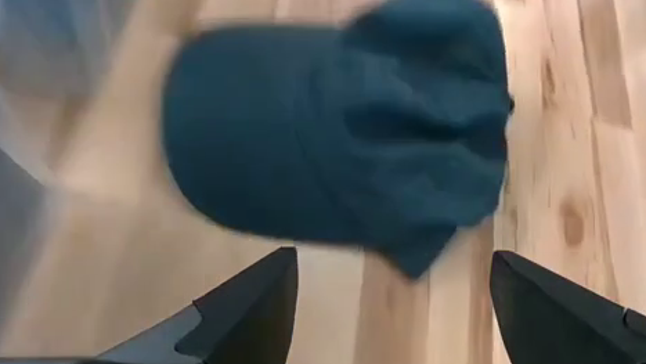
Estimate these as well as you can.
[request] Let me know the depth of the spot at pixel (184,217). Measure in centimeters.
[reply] It's about 26.4 centimeters away.
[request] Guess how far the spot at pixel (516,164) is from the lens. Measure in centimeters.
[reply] Depth: 32.3 centimeters.
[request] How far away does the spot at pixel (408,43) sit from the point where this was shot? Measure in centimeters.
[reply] I'd estimate 26.6 centimeters.
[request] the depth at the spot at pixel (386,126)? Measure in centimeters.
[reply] It's about 24.5 centimeters away.
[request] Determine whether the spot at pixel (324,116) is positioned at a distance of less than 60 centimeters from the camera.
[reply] Yes
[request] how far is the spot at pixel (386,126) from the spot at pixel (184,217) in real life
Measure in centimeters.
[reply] 12.6 centimeters
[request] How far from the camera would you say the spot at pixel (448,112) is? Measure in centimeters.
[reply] That's 26.5 centimeters.
